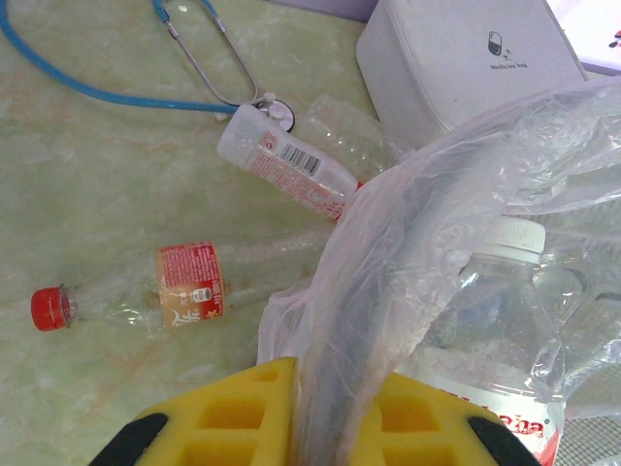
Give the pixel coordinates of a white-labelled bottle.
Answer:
(286, 165)

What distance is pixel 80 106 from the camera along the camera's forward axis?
1.181ft

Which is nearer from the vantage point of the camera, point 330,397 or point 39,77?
point 330,397

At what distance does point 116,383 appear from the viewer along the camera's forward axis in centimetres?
29.4

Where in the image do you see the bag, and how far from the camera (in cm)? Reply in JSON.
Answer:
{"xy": [388, 252], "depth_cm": 7.5}

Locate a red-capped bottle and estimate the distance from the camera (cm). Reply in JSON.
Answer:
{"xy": [146, 291], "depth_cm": 32.0}

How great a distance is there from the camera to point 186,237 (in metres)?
0.349

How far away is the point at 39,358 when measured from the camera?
0.284m

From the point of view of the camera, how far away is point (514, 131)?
8.7 centimetres

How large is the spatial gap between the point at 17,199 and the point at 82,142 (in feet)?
0.241

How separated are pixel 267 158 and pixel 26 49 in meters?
0.255

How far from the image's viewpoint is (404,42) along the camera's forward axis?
397 mm

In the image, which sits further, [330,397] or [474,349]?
[474,349]

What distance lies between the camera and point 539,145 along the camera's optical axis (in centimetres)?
8.9

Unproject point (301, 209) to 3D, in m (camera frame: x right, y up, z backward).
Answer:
(-0.010, 0.024, -0.394)

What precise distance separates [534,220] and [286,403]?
145 mm

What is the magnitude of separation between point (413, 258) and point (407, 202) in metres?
0.012

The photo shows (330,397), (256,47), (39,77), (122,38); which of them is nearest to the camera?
(330,397)

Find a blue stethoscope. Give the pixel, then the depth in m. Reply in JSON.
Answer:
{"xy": [97, 92], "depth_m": 0.358}

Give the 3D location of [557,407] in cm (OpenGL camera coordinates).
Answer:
(10.6, -7.5, -16.2)

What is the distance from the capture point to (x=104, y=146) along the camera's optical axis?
0.354 metres
